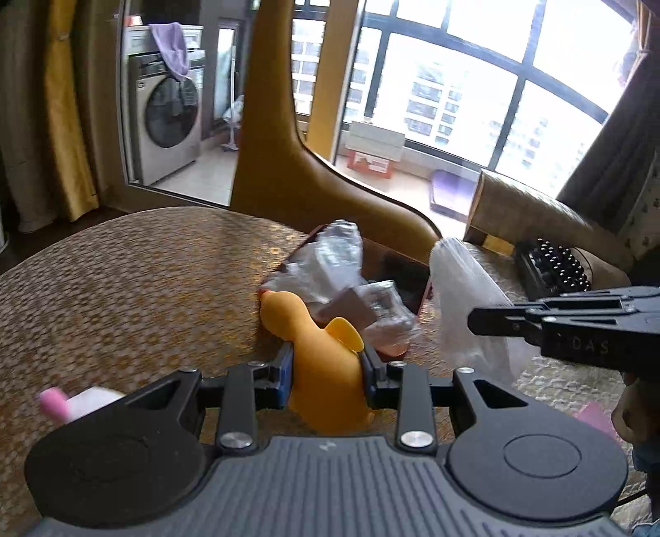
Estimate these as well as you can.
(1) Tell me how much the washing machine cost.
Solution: I can't tell the washing machine's price from a photo.
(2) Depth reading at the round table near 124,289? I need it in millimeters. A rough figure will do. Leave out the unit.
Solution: 370
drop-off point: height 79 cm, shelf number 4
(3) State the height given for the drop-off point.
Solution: The drop-off point's height is given as 79 cm.
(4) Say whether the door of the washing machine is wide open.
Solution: No, it's closed.
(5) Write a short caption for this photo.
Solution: Robot gripper holding a toy at a table
